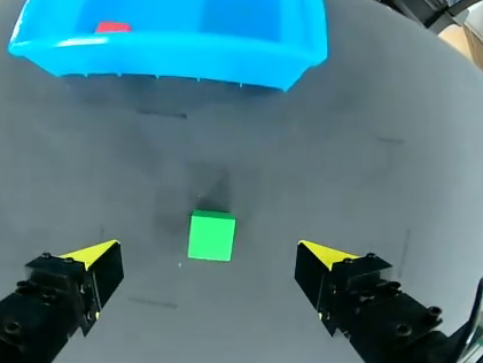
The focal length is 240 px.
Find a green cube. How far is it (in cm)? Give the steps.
Position in the image: (211, 236)
Edges: (188, 233), (233, 238)
Span in pixels = √((233 − 188)² + (238 − 233)²) = 45 px
Real span ≈ 2.9 cm
Depth = focal length × real span ÷ span in pixels = 240 × 2.9 ÷ 45 = 15.5 cm
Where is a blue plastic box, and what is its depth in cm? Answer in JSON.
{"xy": [166, 62], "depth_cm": 15.6}
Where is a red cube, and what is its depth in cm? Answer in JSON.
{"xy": [113, 26], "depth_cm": 15.9}
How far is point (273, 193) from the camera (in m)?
0.182
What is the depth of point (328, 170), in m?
0.185
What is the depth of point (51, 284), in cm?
5.3
